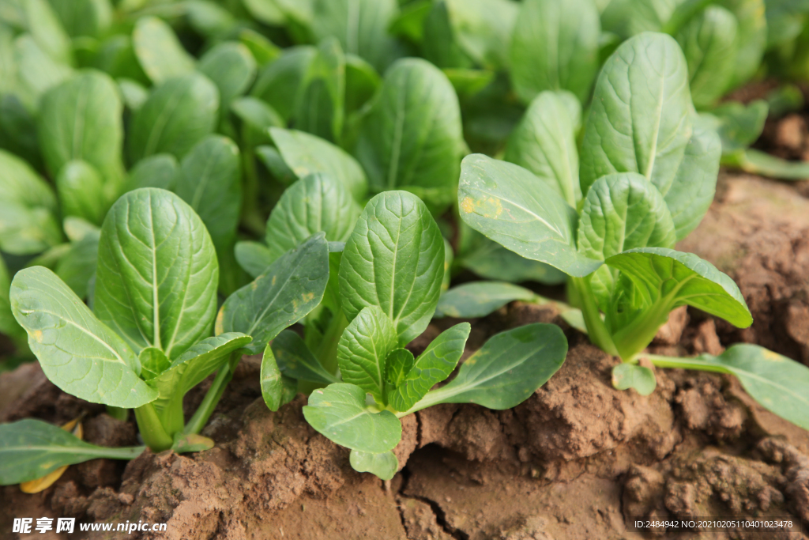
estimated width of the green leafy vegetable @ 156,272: 5.2cm
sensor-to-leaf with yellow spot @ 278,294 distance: 37.2cm
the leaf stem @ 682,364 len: 4.6cm
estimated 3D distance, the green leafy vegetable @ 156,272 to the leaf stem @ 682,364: 24.1cm
